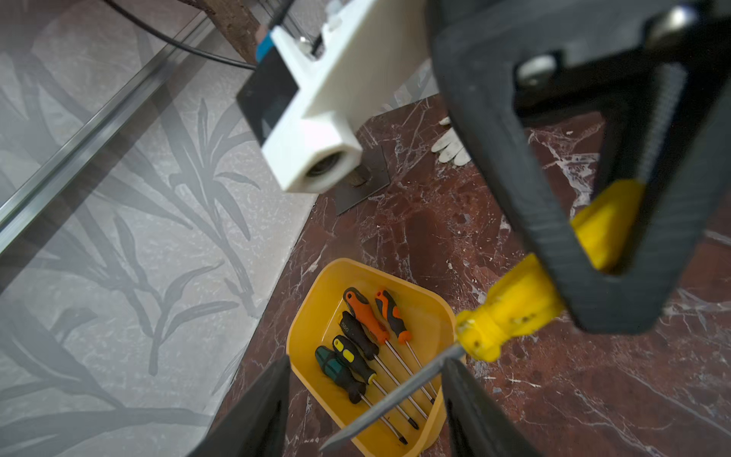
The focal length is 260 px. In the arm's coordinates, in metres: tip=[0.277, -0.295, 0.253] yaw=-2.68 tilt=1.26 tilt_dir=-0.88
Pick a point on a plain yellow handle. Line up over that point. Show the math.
Plain yellow handle: pixel (524, 302)
Going straight down, the gripper lands at: (508, 428)
Offset right in the picture ≈ 0.058 m
Offset up in the picture ≈ 0.009 m
Picture right, in the arm's axes = (cos(yaw), sin(yaw)) = (cos(-2.68), sin(-2.68)) = (-0.895, -0.445)
Picture up, in the arm's axes = (-sin(yaw), cos(yaw)) = (0.445, -0.895)
Move = offset right × picture right + offset up × picture up = 0.058 × (-0.895, -0.445) + 0.009 × (0.445, -0.895) = (-0.048, -0.034) m
New position = tip + move = (0.277, -0.295) + (-0.048, -0.034) = (0.229, -0.329) m
Distance to move = √((-0.048)² + (-0.034)²) = 0.059 m
Lined up before the move (within 0.02 m)? 0.059 ≥ 0.02, so no
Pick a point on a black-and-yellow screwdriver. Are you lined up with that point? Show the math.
Black-and-yellow screwdriver: pixel (346, 351)
Going straight down, the gripper lands at: (508, 428)
Offset right in the picture ≈ -0.178 m
Offset up in the picture ≈ 0.090 m
Picture right, in the arm's axes = (cos(yaw), sin(yaw)) = (cos(-2.68), sin(-2.68)) = (-0.895, -0.445)
Picture up, in the arm's axes = (-sin(yaw), cos(yaw)) = (0.445, -0.895)
Move = offset right × picture right + offset up × picture up = -0.178 × (-0.895, -0.445) + 0.090 × (0.445, -0.895) = (0.199, -0.001) m
New position = tip + move = (0.277, -0.295) + (0.199, -0.001) = (0.476, -0.296) m
Distance to move = √(0.199² + (-0.001)²) = 0.199 m
Lined up (within 0.02 m)? 0.199 ≥ 0.02, so no
